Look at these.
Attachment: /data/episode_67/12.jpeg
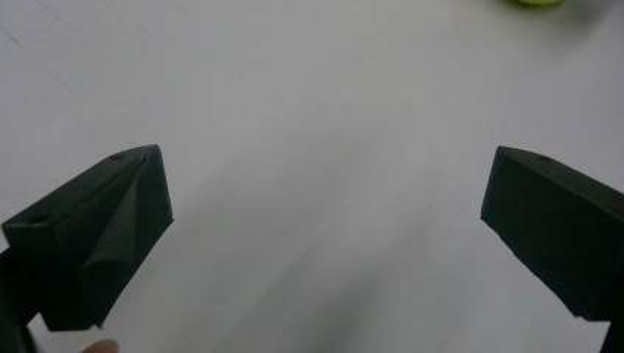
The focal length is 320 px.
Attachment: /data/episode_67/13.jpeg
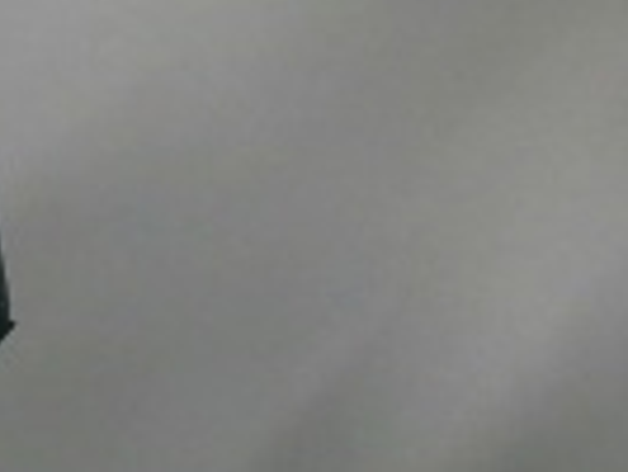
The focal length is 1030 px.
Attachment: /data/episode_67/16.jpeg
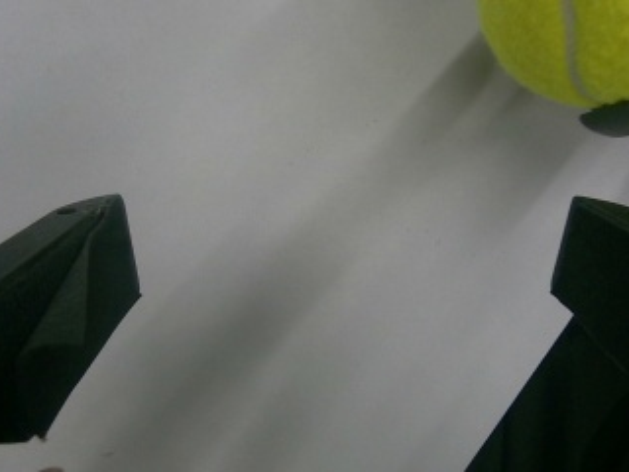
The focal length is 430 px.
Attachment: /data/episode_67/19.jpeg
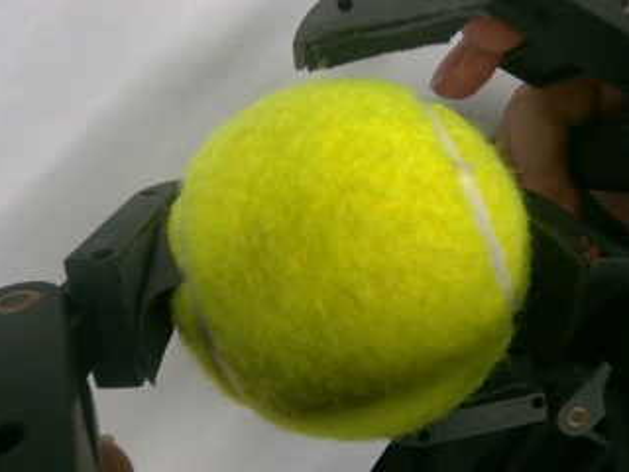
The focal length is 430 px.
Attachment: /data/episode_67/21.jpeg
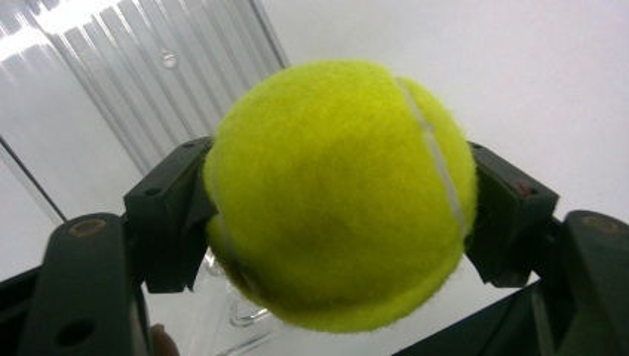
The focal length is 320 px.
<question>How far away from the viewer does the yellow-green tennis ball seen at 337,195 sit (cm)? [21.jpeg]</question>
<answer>5.3</answer>
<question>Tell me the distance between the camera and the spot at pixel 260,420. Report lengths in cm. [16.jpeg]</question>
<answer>14.7</answer>
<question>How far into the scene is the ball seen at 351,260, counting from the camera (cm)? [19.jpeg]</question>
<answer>5.2</answer>
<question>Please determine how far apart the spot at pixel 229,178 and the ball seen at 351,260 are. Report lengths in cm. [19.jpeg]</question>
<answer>2.0</answer>
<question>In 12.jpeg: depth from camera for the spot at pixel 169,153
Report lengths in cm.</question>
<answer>16.6</answer>
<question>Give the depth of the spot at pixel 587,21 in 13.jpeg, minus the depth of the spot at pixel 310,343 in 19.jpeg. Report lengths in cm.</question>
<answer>10.4</answer>
